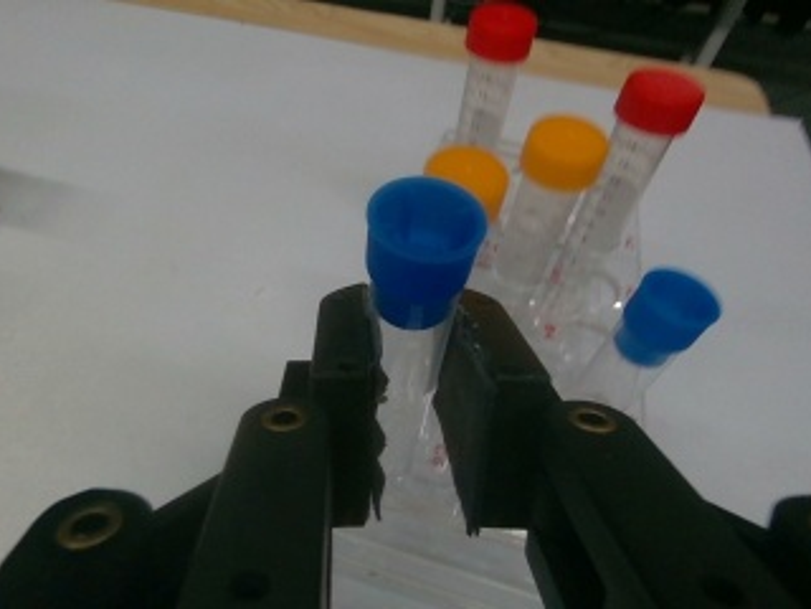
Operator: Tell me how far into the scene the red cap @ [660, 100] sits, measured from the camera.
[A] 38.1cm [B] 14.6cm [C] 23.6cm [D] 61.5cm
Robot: [B] 14.6cm
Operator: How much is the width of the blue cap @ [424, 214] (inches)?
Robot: 0.5in
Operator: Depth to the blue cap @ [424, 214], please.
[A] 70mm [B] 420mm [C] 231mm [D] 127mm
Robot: [A] 70mm
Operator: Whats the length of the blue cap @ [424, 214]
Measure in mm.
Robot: 20mm
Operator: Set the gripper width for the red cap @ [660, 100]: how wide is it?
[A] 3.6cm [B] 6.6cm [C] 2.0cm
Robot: [C] 2.0cm
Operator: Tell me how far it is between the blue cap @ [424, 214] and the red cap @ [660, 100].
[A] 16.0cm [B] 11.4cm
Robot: [B] 11.4cm
